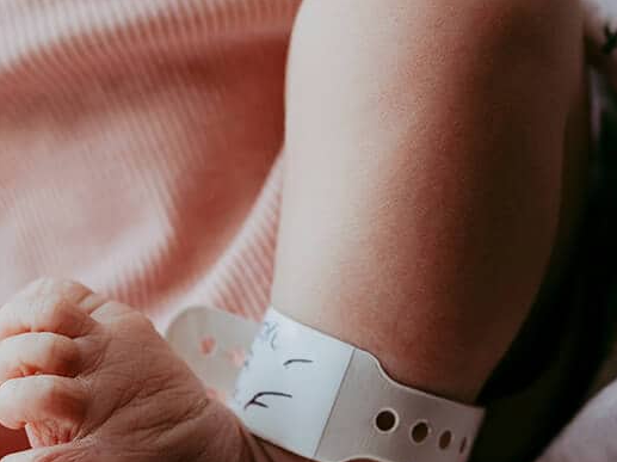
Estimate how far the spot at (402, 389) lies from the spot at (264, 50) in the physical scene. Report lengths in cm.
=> 9 cm.
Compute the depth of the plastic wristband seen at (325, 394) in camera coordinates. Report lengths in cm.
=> 35 cm.
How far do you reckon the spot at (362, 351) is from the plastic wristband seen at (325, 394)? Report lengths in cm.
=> 1 cm.
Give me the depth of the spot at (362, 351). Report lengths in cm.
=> 35 cm.
